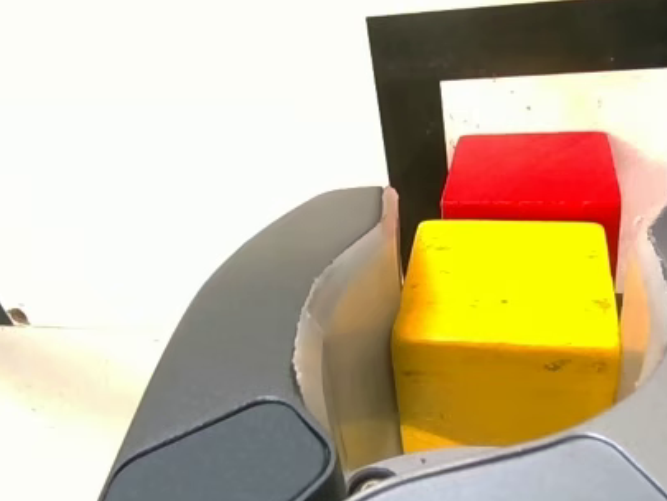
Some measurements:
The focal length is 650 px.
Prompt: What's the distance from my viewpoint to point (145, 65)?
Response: Approximately 19.6 cm.

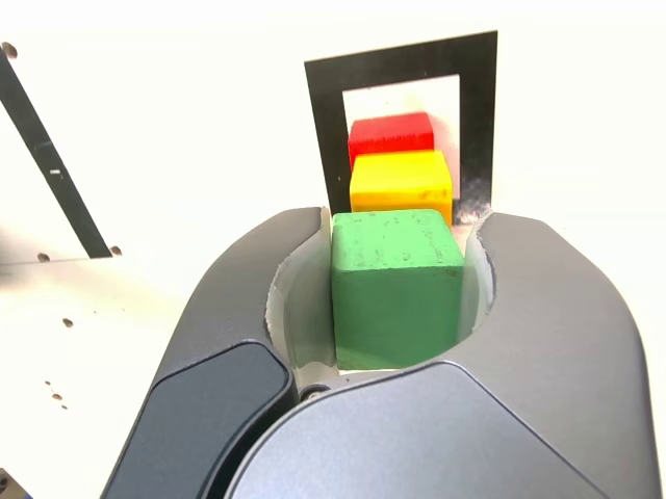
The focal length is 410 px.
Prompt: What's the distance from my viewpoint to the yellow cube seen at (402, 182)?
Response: Approximately 16.8 cm.

